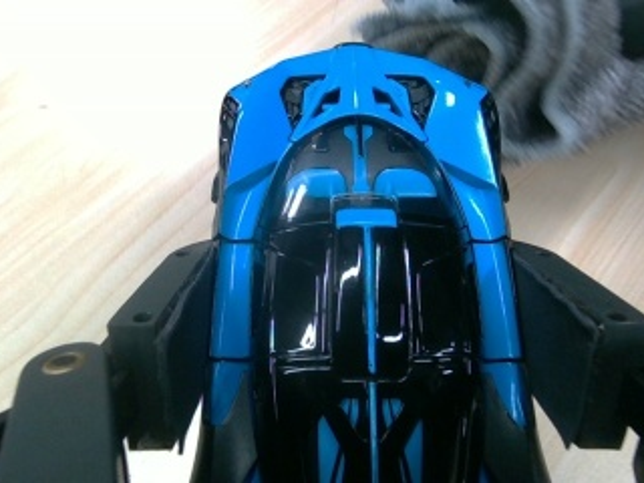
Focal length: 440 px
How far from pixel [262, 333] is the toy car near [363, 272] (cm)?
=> 2.1 cm
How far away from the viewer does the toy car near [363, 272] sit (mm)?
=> 78 mm
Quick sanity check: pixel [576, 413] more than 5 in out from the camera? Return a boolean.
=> false
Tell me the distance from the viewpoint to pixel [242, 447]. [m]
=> 0.074 m
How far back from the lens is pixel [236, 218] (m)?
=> 0.086 m
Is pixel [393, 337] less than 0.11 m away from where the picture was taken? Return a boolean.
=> true
